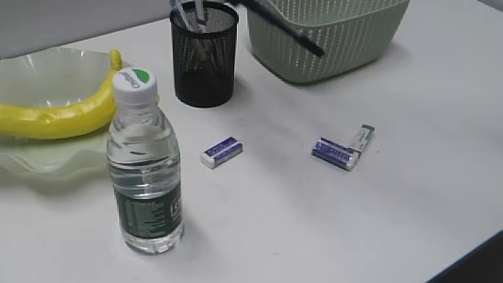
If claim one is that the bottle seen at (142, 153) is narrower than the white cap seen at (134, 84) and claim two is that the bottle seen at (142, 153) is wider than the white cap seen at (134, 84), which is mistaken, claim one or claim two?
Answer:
claim one
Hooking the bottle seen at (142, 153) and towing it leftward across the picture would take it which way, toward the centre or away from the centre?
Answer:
away from the centre
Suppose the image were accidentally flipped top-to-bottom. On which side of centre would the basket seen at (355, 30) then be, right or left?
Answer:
right
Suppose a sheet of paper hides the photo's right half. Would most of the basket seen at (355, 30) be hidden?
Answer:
yes
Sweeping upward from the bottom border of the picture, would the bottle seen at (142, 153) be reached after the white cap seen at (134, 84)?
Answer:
no
